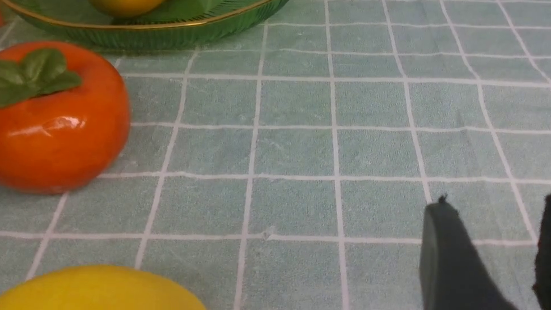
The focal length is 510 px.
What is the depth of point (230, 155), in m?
0.30
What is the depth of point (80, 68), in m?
0.27
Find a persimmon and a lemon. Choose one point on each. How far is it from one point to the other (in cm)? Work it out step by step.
Persimmon: at (42, 117), depth ≈ 23.6 cm
Lemon: at (90, 288), depth ≈ 17.4 cm
Gap across the image ≈ 7.5 cm
Depth gap = 23.6 - 17.4 = 6.2 cm
Distance = sqrt(gap across the image^2 + depth gap^2) = sqrt(7.5^2 + 6.2^2) = 9.7 cm
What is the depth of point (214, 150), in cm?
29.9
